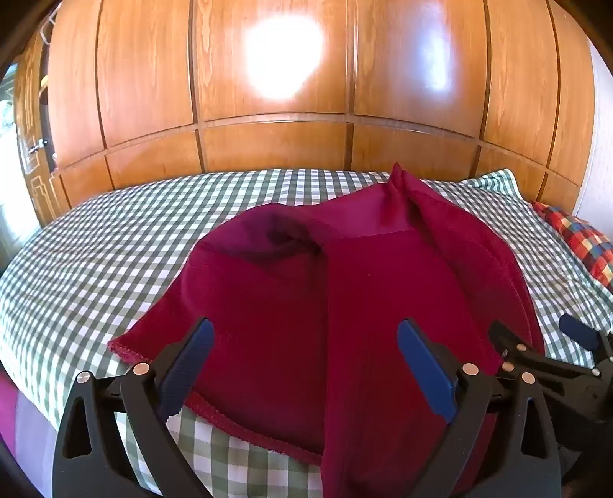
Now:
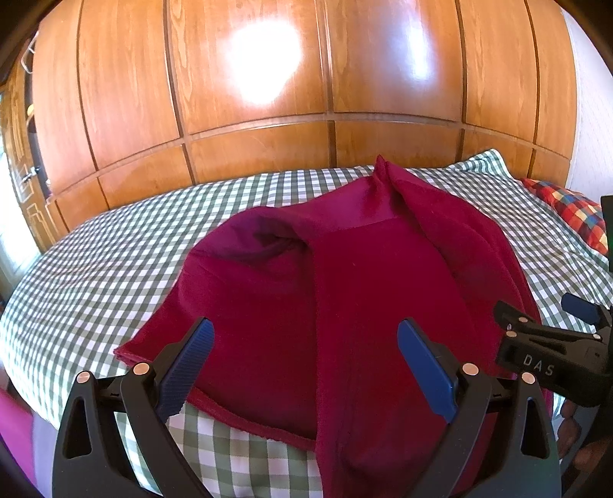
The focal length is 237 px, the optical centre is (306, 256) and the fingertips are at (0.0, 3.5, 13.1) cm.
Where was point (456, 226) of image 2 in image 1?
[469, 244]
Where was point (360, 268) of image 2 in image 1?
[373, 279]
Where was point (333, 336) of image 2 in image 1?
[343, 348]
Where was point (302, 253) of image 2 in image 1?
[315, 257]
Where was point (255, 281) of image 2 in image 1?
[262, 282]
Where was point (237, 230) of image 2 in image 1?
[248, 226]
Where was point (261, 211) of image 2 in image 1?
[275, 208]
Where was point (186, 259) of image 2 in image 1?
[191, 250]
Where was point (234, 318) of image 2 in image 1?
[238, 320]
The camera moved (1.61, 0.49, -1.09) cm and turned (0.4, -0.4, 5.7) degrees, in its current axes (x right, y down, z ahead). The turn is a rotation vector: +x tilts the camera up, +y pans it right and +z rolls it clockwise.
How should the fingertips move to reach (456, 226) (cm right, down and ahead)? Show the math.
Same point in image 1: (469, 244)
Lens distortion: too large to triangulate
Estimated depth ≈ 26.4 cm
Right of the camera ≈ 19.5 cm
Down from the camera ≈ -3.9 cm
From the fingertips = (right, down, depth) − fingertips = (19.5, -3.9, 26.4) − (0.0, 3.5, 13.1) = (19.5, -7.4, 13.3) cm
Between the fingers? no
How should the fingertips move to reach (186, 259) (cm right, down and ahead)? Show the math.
Same point in image 1: (191, 250)
Lens distortion: small
With the camera's turn undone = (191, 250) rotated by (-0.4, 0.4, -5.7) degrees = (193, 263)
Shift in x = 193 − 186 = 7 px, too small to triangulate
Estimated depth ≈ 25.3 cm
Right of the camera ≈ -14.1 cm
Down from the camera ≈ 0.3 cm
From the fingertips = (right, down, depth) − fingertips = (-14.1, 0.3, 25.3) − (0.0, 3.5, 13.1) = (-14.1, -3.2, 12.2) cm
Between the fingers? no
